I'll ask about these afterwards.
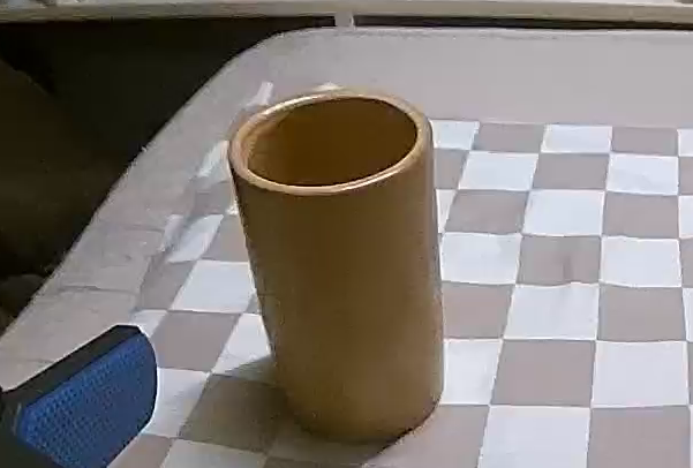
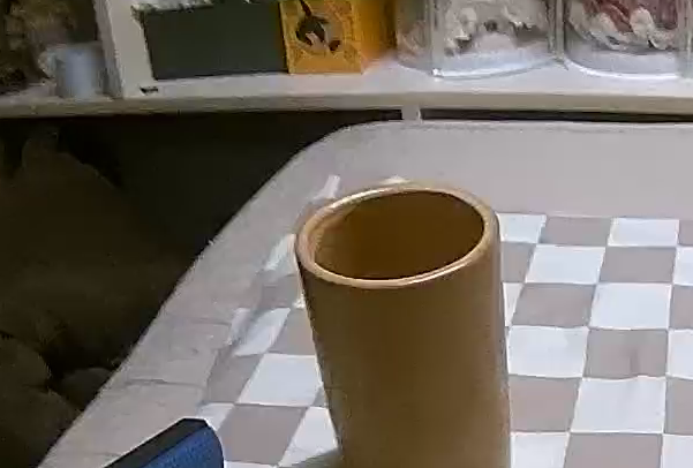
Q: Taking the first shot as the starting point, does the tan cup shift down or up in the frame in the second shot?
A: down
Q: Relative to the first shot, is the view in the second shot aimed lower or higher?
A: higher
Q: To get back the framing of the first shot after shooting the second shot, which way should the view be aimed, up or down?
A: down
